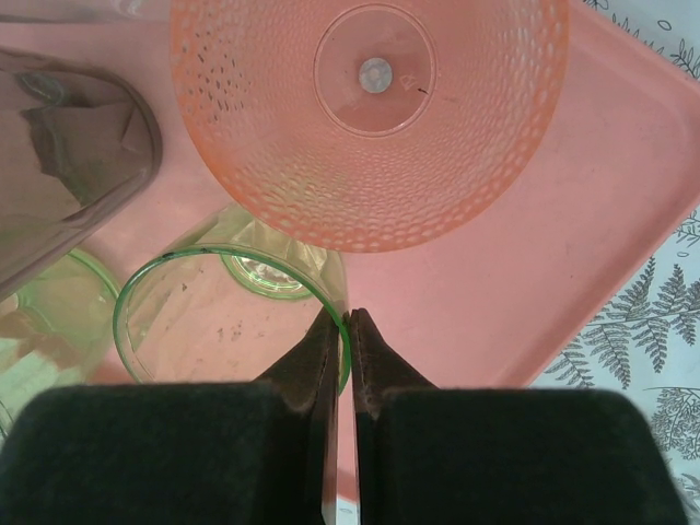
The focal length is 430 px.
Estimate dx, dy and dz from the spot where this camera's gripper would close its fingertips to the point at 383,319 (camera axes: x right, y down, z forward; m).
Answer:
(0.018, 0.011, 0.069)

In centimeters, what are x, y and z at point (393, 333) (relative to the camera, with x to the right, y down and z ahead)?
(2.1, 3.7, 22.1)

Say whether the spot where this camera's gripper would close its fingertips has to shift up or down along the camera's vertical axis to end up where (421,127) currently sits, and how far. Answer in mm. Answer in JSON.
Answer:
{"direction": "up", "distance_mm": 75}

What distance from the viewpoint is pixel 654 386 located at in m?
0.226

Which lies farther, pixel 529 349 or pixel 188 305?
pixel 529 349

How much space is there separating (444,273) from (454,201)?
109 mm

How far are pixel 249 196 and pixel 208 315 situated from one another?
90 mm

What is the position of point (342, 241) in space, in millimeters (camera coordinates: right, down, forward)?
(-2, -5, 100)

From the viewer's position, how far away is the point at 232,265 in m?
0.190

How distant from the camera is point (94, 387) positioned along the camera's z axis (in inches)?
1.40

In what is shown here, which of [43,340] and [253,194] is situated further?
[43,340]

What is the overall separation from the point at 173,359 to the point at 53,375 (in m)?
0.108

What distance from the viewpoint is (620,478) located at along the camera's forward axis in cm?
3.1

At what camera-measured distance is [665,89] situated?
0.538 ft

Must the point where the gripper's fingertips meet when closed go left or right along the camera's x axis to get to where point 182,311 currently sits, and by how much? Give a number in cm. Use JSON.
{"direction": "left", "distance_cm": 6.4}

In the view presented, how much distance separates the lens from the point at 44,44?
17.7 cm

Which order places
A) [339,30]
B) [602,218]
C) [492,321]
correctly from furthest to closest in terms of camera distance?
[492,321] > [602,218] > [339,30]

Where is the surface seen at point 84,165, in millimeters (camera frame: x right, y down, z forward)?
(-85, -30, 135)

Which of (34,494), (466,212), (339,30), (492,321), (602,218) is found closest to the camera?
(34,494)

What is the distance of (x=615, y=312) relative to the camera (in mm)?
210

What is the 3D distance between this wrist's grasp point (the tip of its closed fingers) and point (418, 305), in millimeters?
73

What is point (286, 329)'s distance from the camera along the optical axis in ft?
0.610

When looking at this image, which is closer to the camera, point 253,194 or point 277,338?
point 253,194

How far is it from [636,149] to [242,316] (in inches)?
7.02

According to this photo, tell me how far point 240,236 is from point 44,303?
14.0 cm

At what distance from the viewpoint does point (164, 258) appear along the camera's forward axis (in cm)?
12.7

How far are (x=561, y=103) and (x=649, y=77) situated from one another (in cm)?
3.1
